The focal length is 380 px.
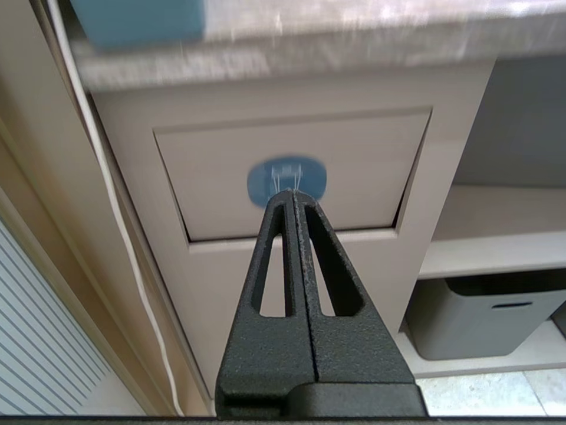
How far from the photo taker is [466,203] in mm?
737

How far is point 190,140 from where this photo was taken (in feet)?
1.284

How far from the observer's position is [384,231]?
1.753ft

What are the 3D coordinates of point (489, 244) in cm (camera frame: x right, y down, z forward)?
(34.5, 5.4, 66.7)

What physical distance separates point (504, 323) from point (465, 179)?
0.303 m

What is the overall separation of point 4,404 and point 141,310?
0.203 meters

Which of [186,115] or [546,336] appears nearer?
[186,115]

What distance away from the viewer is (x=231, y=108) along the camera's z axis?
1.215 feet

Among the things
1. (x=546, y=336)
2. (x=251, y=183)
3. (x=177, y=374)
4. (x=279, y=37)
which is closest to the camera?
(x=279, y=37)

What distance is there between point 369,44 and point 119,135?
247 millimetres

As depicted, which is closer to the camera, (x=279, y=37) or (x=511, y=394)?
(x=279, y=37)

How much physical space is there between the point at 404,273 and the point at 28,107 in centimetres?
52.1

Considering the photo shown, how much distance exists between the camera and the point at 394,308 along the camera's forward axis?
0.658 m

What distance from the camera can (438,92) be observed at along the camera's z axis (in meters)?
0.389

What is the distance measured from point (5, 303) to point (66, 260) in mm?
78

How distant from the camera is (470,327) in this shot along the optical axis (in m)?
0.794

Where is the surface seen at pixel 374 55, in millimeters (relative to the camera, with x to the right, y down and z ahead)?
(72, -126, 316)

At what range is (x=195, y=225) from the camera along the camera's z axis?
495mm

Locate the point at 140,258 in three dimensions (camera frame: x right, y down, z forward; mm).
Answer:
(-171, 55, 449)

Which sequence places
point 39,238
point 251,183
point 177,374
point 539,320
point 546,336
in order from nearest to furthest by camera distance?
point 39,238 < point 251,183 < point 177,374 < point 539,320 < point 546,336

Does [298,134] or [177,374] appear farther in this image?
[177,374]

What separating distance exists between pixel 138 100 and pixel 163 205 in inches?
5.27

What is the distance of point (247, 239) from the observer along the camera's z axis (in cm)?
51.8
